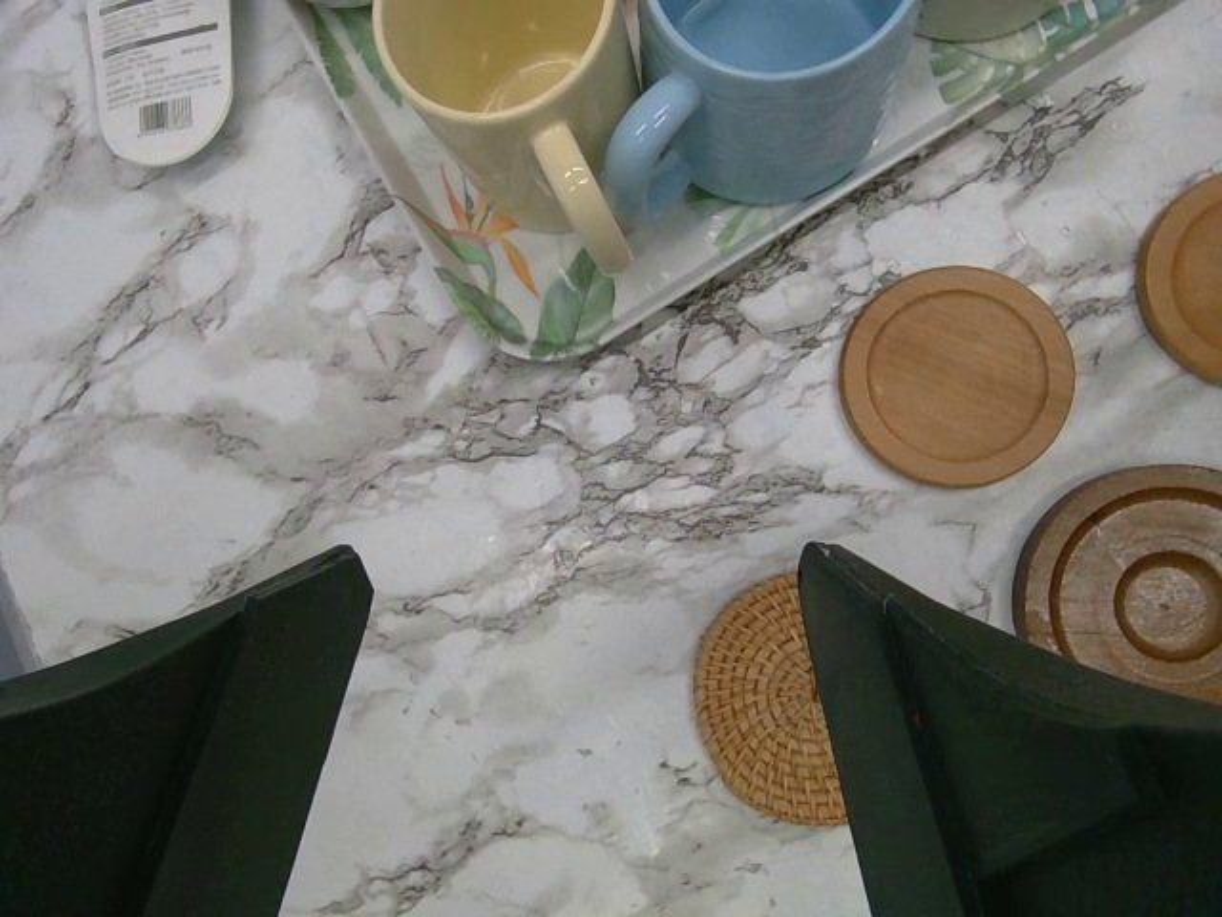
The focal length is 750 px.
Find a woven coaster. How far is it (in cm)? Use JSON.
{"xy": [760, 721], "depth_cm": 29.7}
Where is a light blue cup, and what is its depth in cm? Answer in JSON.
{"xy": [760, 106], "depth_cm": 24.5}
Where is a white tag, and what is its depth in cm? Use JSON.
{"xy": [163, 52], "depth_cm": 34.6}
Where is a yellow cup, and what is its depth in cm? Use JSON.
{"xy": [537, 142], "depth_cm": 24.5}
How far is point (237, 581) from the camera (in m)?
0.338
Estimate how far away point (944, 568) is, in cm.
29.8
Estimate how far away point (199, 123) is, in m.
0.339
